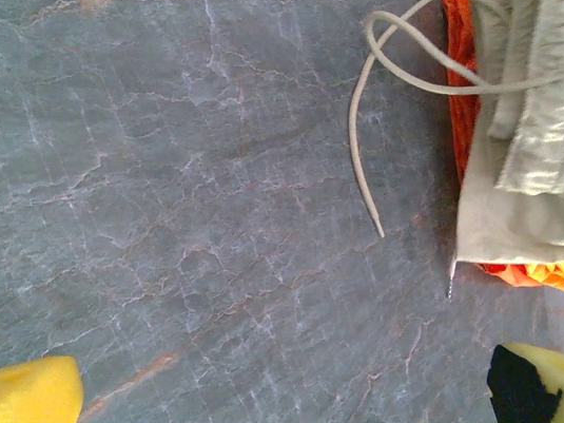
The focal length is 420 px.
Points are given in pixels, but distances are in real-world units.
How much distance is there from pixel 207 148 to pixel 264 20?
9.5cm

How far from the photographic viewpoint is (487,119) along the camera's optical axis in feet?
1.061

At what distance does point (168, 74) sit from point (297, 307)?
148 millimetres

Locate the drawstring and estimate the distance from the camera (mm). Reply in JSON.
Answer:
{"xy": [355, 153], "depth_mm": 300}

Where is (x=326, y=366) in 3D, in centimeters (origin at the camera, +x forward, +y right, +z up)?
(25.9, 2.8, -9.7)

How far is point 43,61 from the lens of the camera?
0.550ft

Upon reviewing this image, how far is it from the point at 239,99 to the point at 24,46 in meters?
0.106

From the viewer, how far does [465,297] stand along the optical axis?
392mm

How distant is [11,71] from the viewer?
0.523ft

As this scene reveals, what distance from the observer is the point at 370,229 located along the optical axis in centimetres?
30.3

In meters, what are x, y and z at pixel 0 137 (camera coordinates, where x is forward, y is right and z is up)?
(0.155, -0.107, 0.028)

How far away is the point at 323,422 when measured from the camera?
25.3 centimetres

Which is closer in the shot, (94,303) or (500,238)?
(94,303)

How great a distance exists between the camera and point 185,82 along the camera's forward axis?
0.211m

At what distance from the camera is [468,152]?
39.9 centimetres

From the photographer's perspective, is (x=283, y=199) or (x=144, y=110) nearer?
(x=144, y=110)

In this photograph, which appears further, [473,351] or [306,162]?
[473,351]

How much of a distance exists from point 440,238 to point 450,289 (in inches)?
1.88
